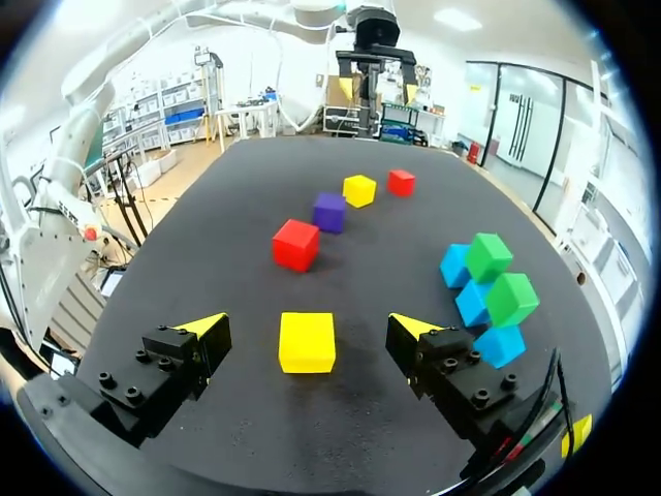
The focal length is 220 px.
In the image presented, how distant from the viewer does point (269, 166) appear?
373mm

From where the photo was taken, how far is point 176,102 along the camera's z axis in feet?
9.868

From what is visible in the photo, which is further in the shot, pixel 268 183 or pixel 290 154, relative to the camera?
pixel 290 154

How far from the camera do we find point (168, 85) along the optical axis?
2690mm

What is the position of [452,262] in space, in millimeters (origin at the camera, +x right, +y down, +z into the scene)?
(125, 21, 171)

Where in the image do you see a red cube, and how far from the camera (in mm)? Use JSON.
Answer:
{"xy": [295, 245], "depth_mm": 170}

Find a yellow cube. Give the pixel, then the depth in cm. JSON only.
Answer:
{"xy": [306, 344], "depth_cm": 10.7}

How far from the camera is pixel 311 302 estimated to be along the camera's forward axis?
0.537ft

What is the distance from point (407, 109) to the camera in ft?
10.933

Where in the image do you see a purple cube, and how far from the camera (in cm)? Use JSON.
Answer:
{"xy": [331, 213], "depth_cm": 21.8}

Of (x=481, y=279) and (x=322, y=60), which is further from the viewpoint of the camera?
(x=322, y=60)

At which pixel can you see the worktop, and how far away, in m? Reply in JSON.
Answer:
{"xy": [208, 239], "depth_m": 0.216}

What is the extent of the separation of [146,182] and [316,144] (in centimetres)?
272.9

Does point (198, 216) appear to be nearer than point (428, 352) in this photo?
No

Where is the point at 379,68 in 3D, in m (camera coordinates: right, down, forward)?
(0.667, -1.813, 1.702)

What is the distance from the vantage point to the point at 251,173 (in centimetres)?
35.2

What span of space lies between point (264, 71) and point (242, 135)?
180.3cm

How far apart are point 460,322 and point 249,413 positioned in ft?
0.563

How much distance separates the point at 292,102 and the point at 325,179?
157.24 inches

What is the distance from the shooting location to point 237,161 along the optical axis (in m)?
0.400

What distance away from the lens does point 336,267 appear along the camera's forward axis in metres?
0.194
